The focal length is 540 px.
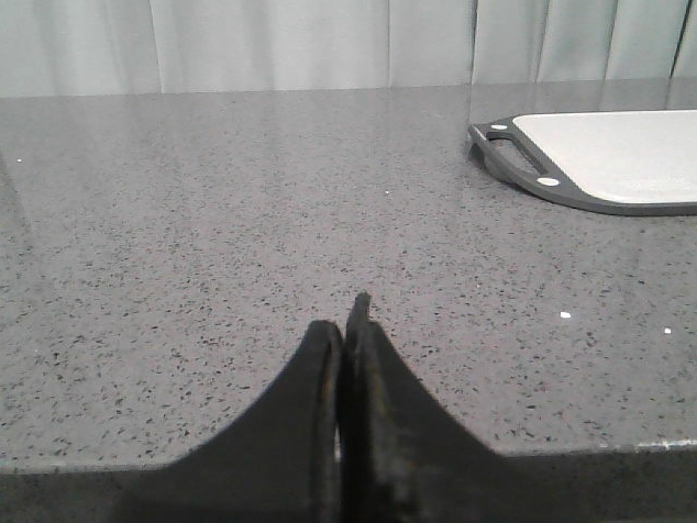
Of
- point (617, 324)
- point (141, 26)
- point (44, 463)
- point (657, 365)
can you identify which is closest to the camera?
point (44, 463)

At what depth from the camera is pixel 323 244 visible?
332mm

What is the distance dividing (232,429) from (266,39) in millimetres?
723

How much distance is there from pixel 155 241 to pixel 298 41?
474 mm

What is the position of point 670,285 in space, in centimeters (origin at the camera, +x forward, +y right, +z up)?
(28.0, 16.5, -1.2)

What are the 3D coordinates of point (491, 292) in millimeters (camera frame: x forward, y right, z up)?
(278, 74, -16)

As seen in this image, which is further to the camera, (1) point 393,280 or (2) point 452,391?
(1) point 393,280

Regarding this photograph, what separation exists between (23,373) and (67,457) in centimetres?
6.0

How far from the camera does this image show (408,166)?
0.452 meters

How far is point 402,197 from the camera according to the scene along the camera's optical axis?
1.288 ft

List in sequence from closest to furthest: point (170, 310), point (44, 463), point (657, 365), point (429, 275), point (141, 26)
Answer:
1. point (44, 463)
2. point (657, 365)
3. point (170, 310)
4. point (429, 275)
5. point (141, 26)

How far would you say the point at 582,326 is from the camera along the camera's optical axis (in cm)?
25.1

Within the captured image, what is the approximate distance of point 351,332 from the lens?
0.400 feet

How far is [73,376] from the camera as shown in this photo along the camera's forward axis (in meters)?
0.232

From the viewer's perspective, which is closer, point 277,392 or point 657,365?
point 277,392

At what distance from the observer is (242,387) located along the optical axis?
0.728 ft

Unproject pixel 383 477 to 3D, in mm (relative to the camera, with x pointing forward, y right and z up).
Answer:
(68, 4, -27)

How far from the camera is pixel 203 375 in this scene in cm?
22.9

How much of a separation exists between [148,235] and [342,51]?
47.6 centimetres

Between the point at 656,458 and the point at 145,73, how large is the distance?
735 millimetres

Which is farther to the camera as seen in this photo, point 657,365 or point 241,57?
point 241,57

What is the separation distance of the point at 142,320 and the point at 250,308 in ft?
0.170

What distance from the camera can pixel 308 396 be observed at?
0.281 ft
